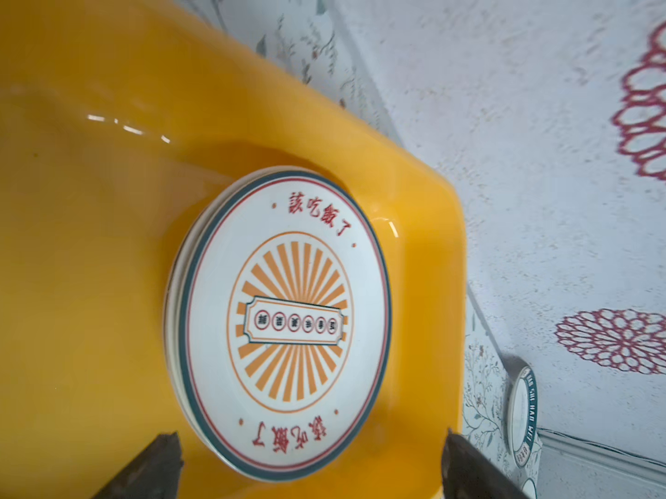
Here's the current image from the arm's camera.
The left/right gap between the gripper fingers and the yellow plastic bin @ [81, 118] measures 11 cm to the left.
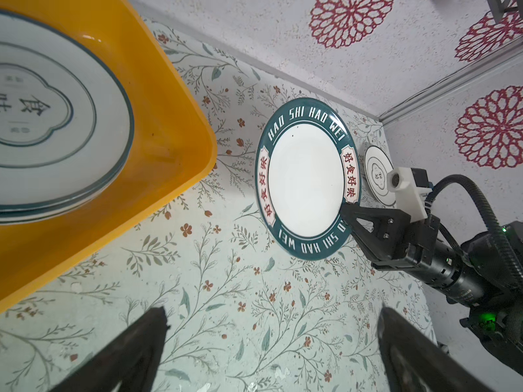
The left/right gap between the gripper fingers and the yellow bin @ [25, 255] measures 24 cm to the left.
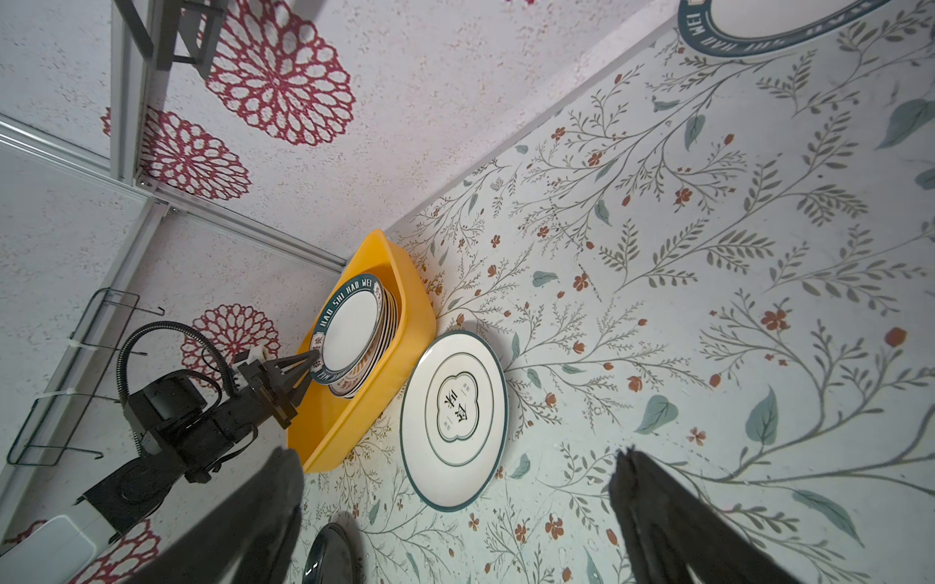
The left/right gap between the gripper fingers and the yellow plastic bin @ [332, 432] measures 18 cm to the left.
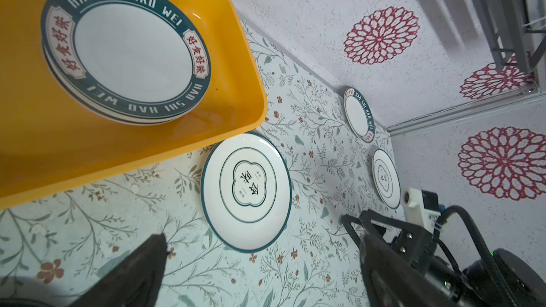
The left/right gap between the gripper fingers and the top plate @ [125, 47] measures 17 cm to the left.
